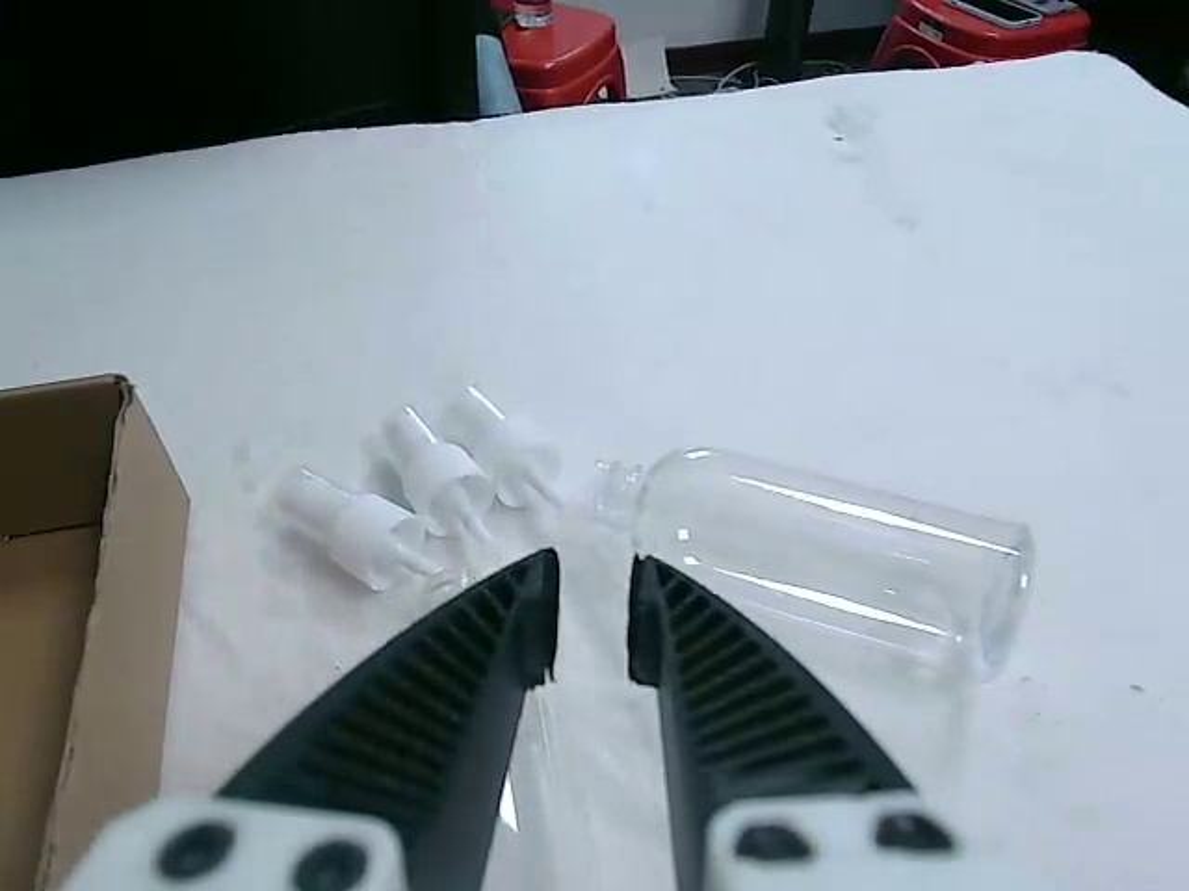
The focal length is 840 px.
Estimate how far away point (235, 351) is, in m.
0.31
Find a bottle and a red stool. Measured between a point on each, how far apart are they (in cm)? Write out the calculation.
Bottle: pixel (874, 580), depth ≈ 23.5 cm
Red stool: pixel (931, 32), depth ≈ 137.3 cm
Difference in the image plane ≈ 84.5 cm
Depth difference = 137.3 - 23.5 = 113.8 cm
Distance = √(difference in the image plane² + depth difference²) = √(84.5² + 113.8²) = 141.7 cm
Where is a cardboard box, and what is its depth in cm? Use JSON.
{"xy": [93, 732], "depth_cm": 16.3}
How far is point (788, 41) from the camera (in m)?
1.69
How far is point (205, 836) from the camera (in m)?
0.07
